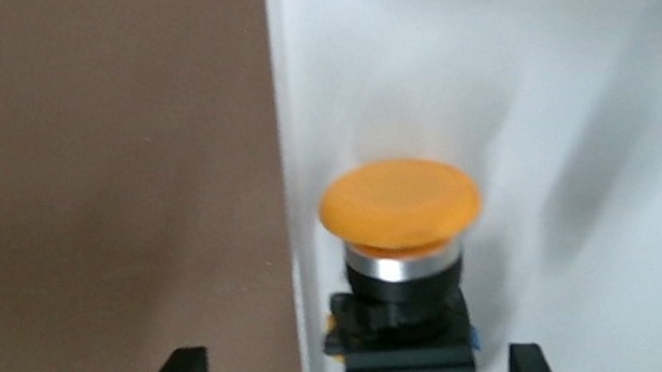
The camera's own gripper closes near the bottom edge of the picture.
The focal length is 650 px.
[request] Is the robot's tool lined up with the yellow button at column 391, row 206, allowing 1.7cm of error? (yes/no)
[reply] no
